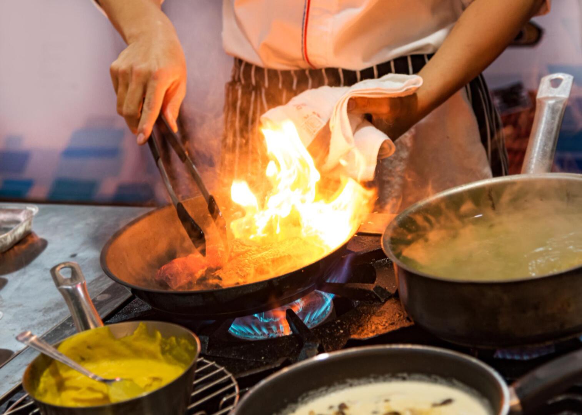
Which is the more faraway one, the spoon located at (113, 385) or the metal tongs located at (194, 173)? Answer in a sentence.
Answer:
Of the pair the spoon located at (113, 385) and the metal tongs located at (194, 173), the one farther out is the metal tongs.
Depth-wise, the spot at (510, 334) or the folded cloth towel located at (342, 123): which comes first? Answer in a sentence.
Answer:
Of the spot at (510, 334) and the folded cloth towel located at (342, 123), the shallower in depth is the spot at (510, 334).
Tell me the distance from the viewpoint to the spot at (285, 45). Answer in a sentence.
Answer:
The camera sees the spot at (285, 45) at a depth of 139.2 cm.
